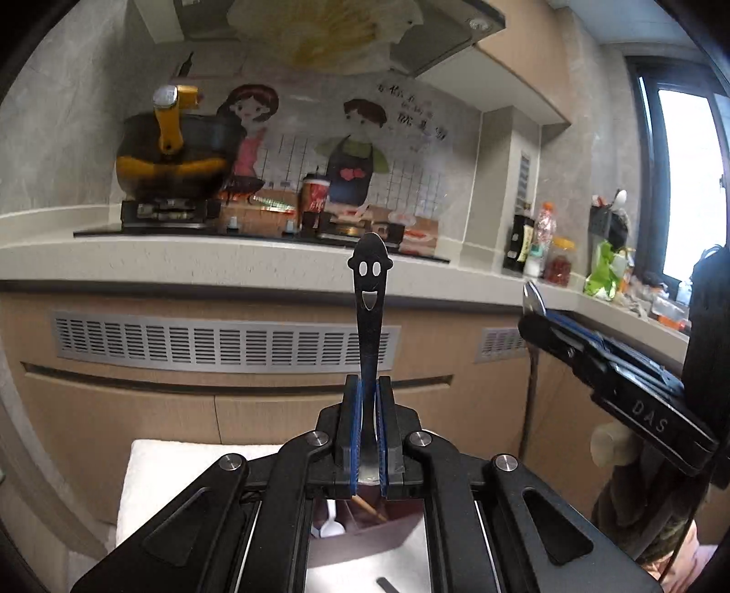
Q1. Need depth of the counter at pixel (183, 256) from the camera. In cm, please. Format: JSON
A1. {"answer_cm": 27.4}

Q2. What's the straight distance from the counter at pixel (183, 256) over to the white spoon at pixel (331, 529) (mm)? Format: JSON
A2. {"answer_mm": 350}

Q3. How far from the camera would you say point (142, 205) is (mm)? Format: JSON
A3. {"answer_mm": 408}

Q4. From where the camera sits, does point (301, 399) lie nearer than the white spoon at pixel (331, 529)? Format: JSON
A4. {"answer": false}

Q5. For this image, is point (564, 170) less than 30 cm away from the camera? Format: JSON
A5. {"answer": false}

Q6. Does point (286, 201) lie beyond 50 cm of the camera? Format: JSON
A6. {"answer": true}

